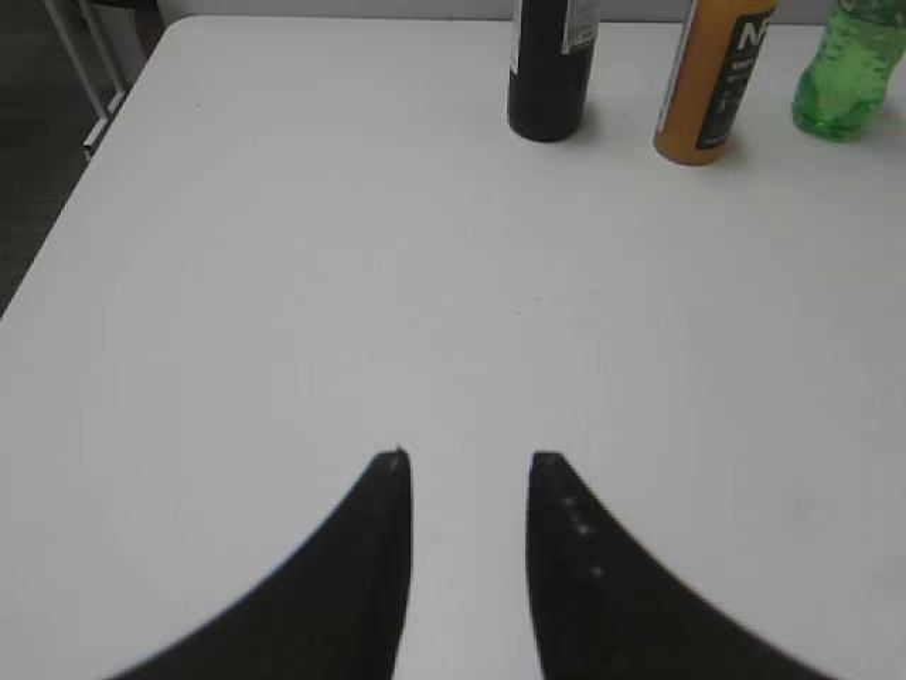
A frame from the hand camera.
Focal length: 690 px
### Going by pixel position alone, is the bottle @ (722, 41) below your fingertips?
No

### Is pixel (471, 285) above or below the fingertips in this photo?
Above

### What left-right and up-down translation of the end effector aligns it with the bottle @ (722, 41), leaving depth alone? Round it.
Right: 17 centimeters, up: 8 centimeters

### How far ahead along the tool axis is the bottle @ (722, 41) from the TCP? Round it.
About 39 centimeters

